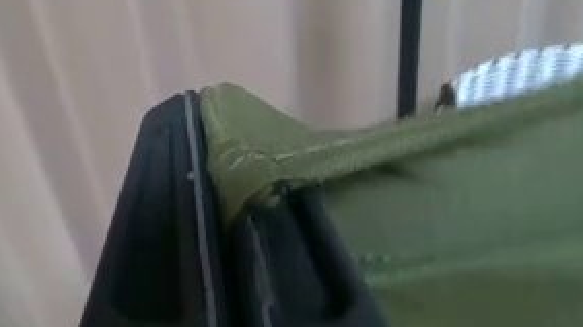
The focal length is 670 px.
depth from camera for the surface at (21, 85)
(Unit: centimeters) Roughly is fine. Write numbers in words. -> seventy-six centimetres
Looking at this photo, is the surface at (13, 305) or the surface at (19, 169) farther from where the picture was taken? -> the surface at (13, 305)
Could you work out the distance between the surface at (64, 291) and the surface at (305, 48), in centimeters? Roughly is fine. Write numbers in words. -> fifty centimetres
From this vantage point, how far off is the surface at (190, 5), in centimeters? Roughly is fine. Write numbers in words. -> eighty-seven centimetres
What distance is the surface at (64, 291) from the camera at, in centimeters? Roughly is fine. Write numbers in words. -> ninety-seven centimetres
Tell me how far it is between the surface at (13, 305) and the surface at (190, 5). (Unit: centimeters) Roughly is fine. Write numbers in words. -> fifty-one centimetres
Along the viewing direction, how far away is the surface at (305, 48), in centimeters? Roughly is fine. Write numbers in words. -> one hundred centimetres
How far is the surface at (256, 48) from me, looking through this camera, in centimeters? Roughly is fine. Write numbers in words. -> ninety-five centimetres
